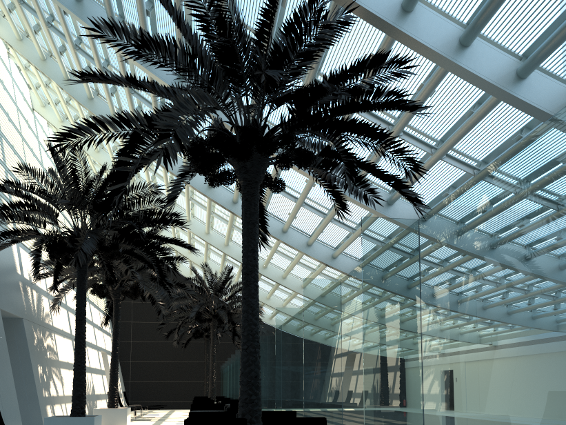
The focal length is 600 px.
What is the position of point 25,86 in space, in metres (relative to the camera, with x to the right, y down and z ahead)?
(-10.58, -5.03, 26.60)

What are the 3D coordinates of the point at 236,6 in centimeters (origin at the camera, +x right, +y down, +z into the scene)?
(-57, -249, 807)

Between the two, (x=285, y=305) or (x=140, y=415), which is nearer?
(x=140, y=415)

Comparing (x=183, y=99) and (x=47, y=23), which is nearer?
(x=183, y=99)

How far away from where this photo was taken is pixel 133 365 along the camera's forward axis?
120 feet

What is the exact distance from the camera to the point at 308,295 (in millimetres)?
7755

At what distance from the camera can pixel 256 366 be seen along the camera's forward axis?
788 cm

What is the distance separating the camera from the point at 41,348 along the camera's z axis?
58.7 ft

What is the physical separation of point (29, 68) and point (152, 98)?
10.3 meters

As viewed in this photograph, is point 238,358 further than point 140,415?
No

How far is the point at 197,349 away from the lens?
3727 cm

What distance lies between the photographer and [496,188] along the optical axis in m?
3.85

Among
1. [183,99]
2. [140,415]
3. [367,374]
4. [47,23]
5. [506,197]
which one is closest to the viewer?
[506,197]

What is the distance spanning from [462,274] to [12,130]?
20.7 meters

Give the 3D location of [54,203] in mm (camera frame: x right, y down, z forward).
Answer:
(-5119, -155, 13924)

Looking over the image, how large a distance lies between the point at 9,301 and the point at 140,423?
774cm

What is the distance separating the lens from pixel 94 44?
16.9 m

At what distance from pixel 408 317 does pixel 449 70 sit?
536 cm

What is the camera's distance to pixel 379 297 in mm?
4945

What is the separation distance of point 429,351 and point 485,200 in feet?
4.55

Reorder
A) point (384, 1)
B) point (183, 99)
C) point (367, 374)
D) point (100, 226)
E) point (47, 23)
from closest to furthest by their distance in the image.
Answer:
point (367, 374)
point (183, 99)
point (384, 1)
point (100, 226)
point (47, 23)

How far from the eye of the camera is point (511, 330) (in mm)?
3478

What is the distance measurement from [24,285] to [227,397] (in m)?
11.5
